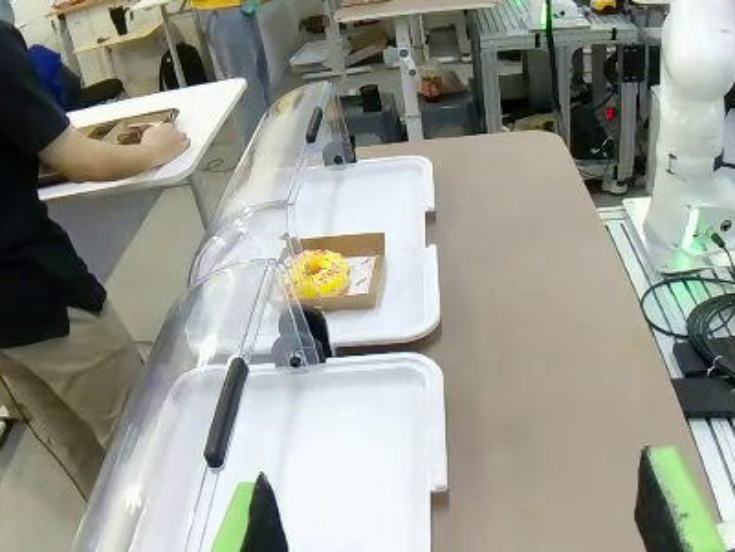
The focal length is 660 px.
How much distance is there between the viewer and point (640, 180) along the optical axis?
2.65 meters

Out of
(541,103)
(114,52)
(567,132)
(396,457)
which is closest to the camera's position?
(396,457)

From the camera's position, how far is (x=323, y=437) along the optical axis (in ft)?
2.14

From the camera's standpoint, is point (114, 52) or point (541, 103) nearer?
point (541, 103)

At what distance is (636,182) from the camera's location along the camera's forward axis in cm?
264.5

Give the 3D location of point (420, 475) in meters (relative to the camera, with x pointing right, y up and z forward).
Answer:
(0.048, -0.185, 0.595)

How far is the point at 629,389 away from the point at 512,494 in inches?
7.16

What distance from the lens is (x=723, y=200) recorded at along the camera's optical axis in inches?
38.65

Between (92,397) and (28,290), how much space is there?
0.847 feet

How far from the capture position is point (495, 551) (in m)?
0.53

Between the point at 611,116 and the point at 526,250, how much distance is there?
208.3cm

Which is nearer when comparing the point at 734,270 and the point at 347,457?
the point at 347,457

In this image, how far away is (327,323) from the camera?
72.2 cm

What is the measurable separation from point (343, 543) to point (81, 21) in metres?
4.53

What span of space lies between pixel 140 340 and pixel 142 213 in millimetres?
1018

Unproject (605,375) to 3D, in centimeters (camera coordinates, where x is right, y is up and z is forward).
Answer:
(25.4, -10.6, 67.4)

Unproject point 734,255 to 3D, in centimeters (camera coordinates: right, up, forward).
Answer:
(60.6, 3.5, 98.6)

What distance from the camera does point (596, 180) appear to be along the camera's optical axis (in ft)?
8.86

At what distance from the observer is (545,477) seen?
0.58 m

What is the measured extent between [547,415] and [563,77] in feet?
7.43

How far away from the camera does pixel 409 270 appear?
0.86m

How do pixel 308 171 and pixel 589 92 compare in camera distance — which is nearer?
pixel 308 171

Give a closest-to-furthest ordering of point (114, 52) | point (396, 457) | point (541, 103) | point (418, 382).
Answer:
point (396, 457) < point (418, 382) < point (541, 103) < point (114, 52)
